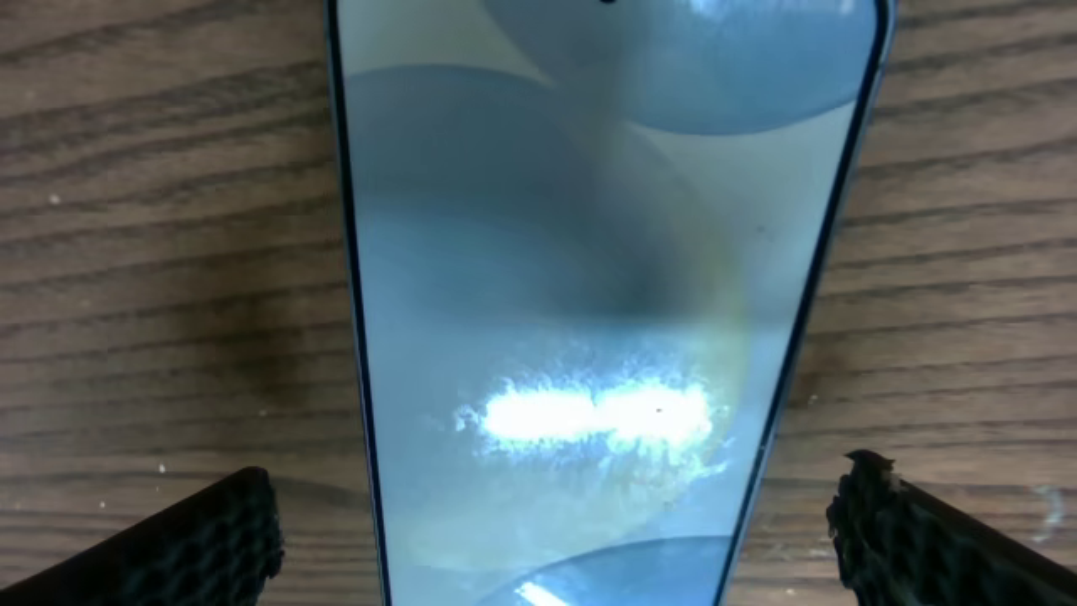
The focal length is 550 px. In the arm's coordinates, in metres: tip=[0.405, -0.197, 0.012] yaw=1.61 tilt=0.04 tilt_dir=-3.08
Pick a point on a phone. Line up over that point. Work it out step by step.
Phone: pixel (596, 145)
Going straight down, the gripper lands at: (535, 467)
Offset right in the picture: about 0.008 m
Offset up in the picture: about 0.059 m
Picture right, in the arm's axes = (cos(yaw), sin(yaw)) = (cos(1.61), sin(1.61)) = (-0.039, 0.999)
Picture up, in the arm's axes = (-sin(yaw), cos(yaw)) = (-0.999, -0.039)
Move = offset right * picture right + offset up * picture up = 0.008 * (-0.039, 0.999) + 0.059 * (-0.999, -0.039) = (-0.059, 0.006) m
Goal = tip + move = (0.405, -0.197) + (-0.059, 0.006) = (0.346, -0.191) m
Length of the move = sqrt((-0.059)^2 + 0.006^2) = 0.059 m
Lined up already (within 0.02 m)? 0.059 >= 0.02, so no
